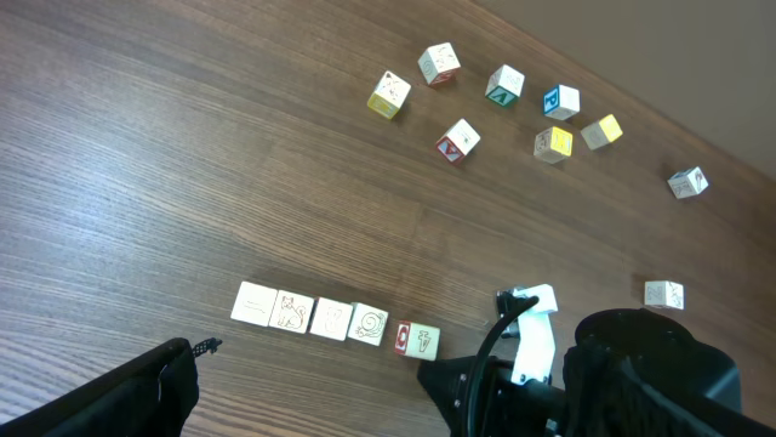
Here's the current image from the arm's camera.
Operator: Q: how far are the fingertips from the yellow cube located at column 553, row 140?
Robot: 42.3 cm
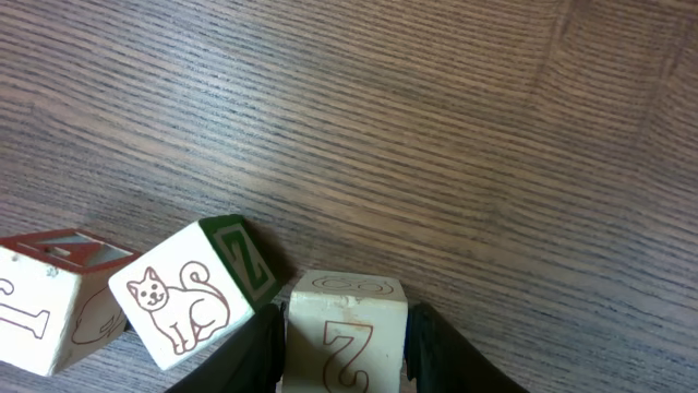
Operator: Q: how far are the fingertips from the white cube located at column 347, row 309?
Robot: 1.5 cm
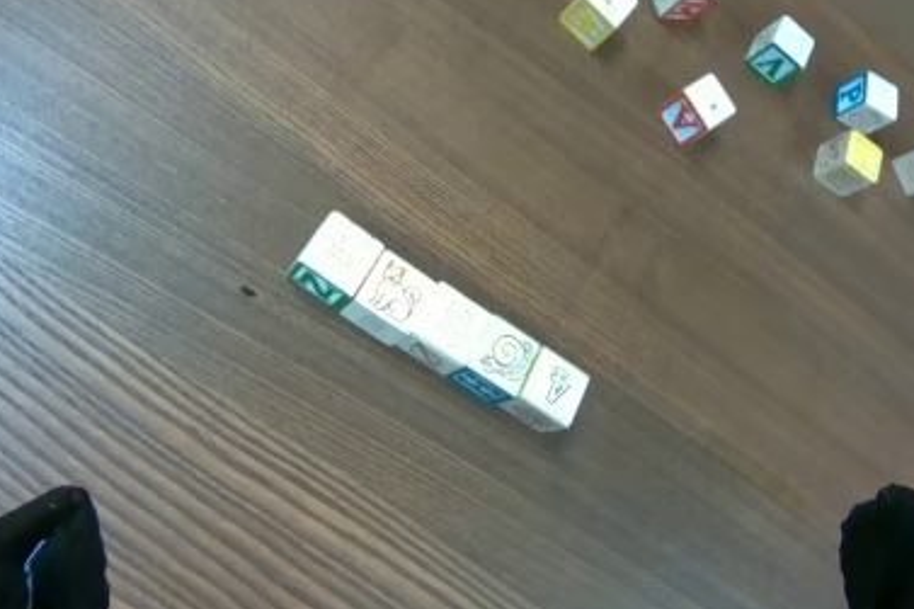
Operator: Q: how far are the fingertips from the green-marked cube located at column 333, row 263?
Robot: 26.4 cm
